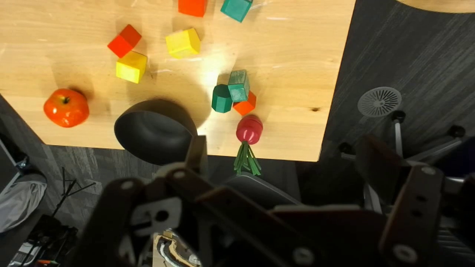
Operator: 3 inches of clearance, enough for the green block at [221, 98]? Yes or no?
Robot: yes
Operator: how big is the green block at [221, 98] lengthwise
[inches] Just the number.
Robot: 2.0
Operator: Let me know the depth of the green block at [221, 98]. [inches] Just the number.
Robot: 18.9
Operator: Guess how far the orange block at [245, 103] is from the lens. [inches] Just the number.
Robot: 19.3
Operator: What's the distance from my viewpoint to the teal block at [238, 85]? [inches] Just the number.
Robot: 17.7
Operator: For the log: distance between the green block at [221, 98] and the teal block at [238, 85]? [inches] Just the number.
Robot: 1.8
